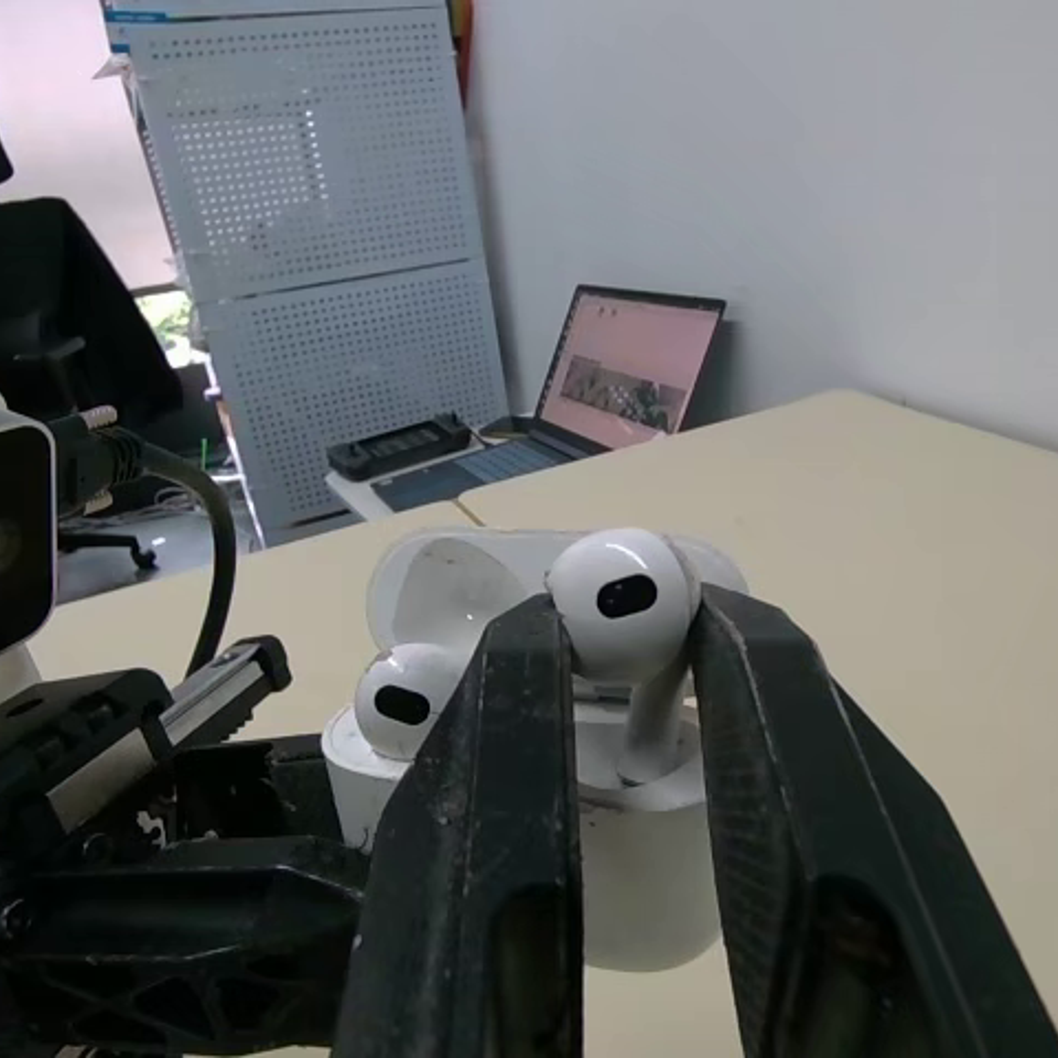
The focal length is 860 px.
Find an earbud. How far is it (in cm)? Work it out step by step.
Location: (408, 684)
Opposite edges: (370, 746), (432, 644)
Apparent size = sqrt((432 - 370)^2 + (746 - 644)^2) = 119 px
Physical size: about 1.5 cm
Distance from the camera = focal length * physical size / apparent size = 860 * 1.5 / 119 = 10.8 cm
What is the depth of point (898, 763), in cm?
6.8
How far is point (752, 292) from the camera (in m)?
0.925
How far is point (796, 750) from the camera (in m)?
0.068
